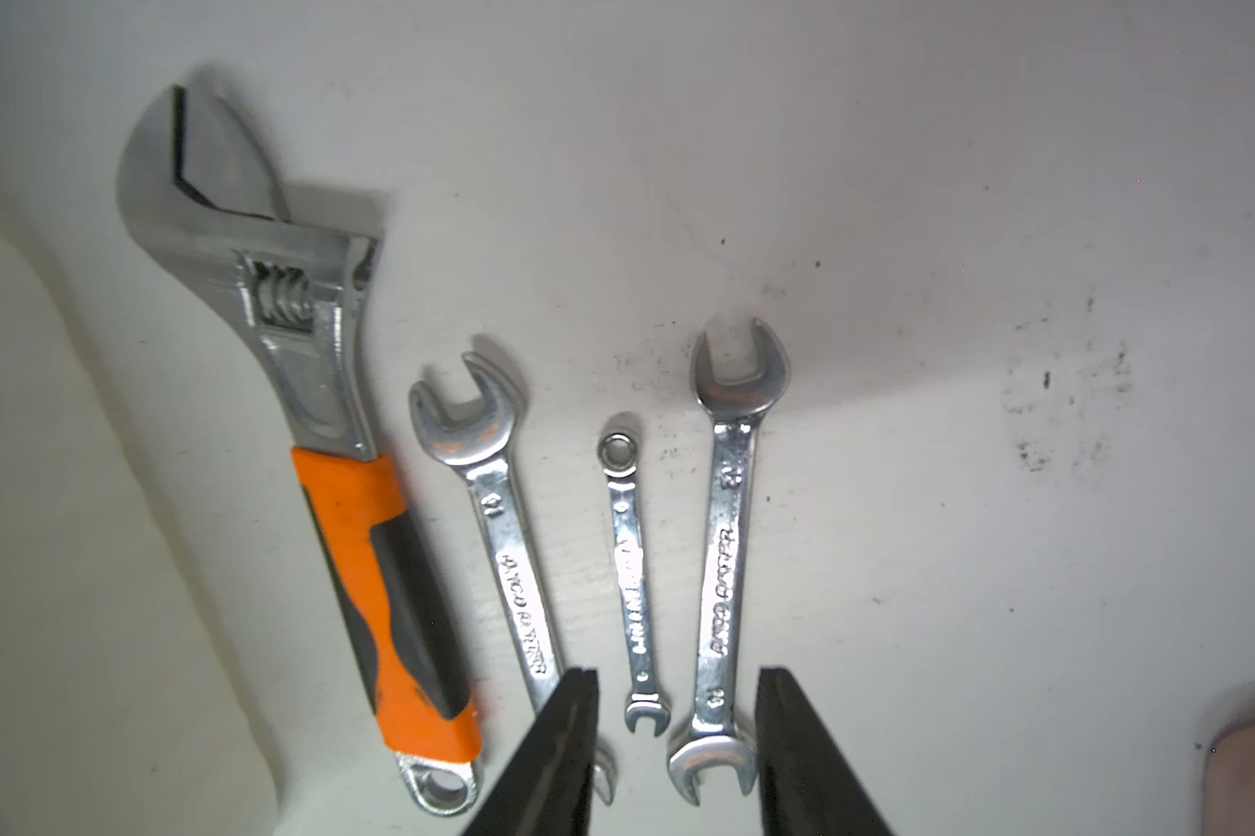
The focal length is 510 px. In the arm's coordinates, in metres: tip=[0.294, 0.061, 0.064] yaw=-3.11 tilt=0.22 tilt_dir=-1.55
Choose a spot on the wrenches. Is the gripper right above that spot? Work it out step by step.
Wrenches: pixel (726, 537)
Going straight down, the gripper lands at: (667, 541)
Gap right in the picture ≈ 0.018 m
Gap up in the picture ≈ 0.001 m
Picture right, in the arm's axes = (cos(yaw), sin(yaw)) = (cos(-3.11), sin(-3.11)) = (-1.000, -0.032)
Picture up, in the arm's axes = (-sin(yaw), cos(yaw)) = (0.032, -1.000)
Move = gap right × picture right + gap up × picture up = 0.018 × (-1.000, -0.032) + 0.001 × (0.032, -1.000) = (-0.018, -0.002) m
New position = tip + move = (0.294, 0.061) + (-0.018, -0.002) = (0.276, 0.059) m
Length of the move = √((-0.018)² + (-0.002)²) = 0.018 m
Lined up (within 0.02 m)? 0.018 < 0.02, so yes
